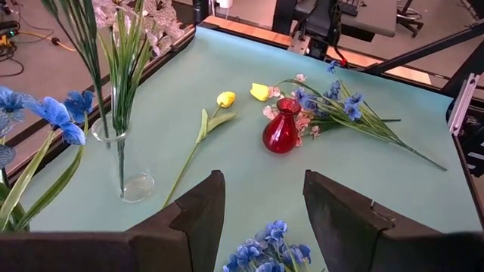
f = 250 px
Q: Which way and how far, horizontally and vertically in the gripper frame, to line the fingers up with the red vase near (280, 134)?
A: 55 mm right; 93 mm down
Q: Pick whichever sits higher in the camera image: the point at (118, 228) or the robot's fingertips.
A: The robot's fingertips
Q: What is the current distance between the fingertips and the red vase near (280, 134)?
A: Approximately 349 mm
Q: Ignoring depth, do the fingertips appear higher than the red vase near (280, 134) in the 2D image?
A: No
